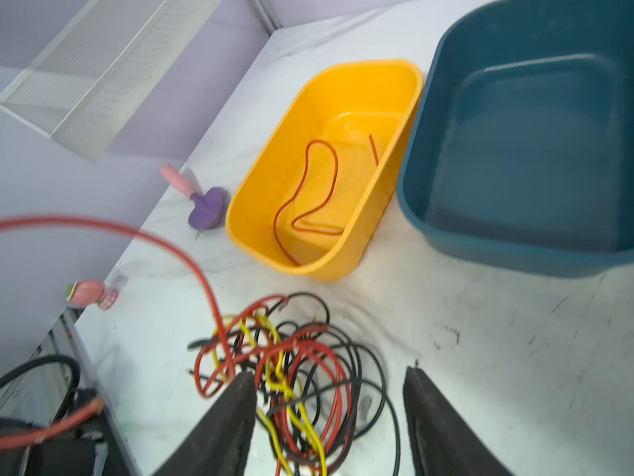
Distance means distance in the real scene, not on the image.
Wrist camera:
**how far point [371, 360] from point [438, 174]**
That's roughly 183 mm.

**how far point [633, 208] from point [380, 68]**
That's roughly 248 mm.

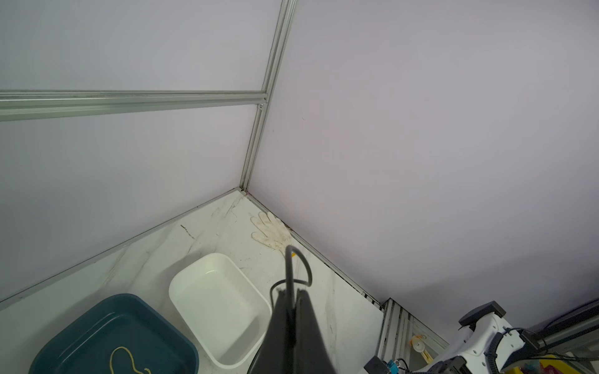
**how far point [151, 109] from point [220, 168]**
That's roughly 350 mm.

**how far point [299, 18] from point [180, 256]**
That's roughly 747 mm.

